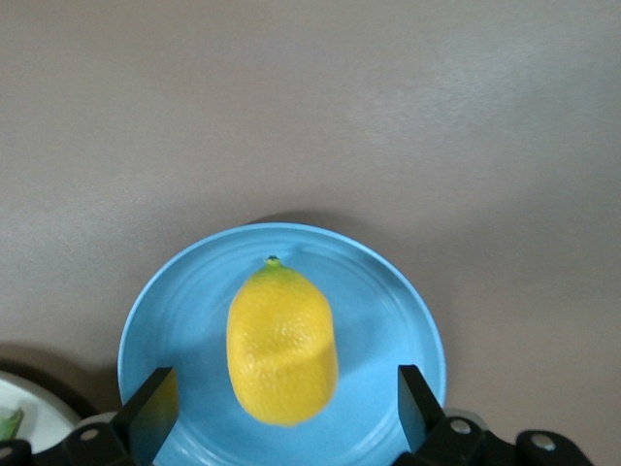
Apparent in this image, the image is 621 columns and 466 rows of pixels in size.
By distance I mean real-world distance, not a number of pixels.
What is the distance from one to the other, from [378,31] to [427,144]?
6.9cm

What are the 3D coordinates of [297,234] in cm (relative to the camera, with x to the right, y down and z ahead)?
(-0.9, 0.0, 21.2)

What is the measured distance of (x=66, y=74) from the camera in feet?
0.722

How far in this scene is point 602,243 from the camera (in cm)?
22.6

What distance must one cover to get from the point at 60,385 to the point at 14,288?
7.2cm

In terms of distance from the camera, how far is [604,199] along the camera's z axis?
222 mm

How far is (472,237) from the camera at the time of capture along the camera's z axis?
0.228m

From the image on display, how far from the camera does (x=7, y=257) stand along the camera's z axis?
0.786ft

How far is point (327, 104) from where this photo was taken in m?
0.218

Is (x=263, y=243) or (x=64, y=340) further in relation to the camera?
(x=64, y=340)

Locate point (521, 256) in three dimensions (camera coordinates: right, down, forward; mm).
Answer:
(128, 14, 229)

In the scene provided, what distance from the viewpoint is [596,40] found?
208 mm

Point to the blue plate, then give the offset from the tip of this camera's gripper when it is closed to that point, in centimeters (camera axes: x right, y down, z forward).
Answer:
(388, 311), offset (5.6, -1.4, 6.1)

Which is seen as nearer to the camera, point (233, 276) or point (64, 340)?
point (233, 276)

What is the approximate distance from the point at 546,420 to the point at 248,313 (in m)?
0.214

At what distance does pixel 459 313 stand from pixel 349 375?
0.080 m

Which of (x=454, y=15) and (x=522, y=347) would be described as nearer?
(x=454, y=15)

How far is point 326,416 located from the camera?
0.242 m

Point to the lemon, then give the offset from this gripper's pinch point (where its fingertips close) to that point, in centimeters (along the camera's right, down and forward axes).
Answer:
(282, 344), offset (-0.4, -0.8, 1.5)
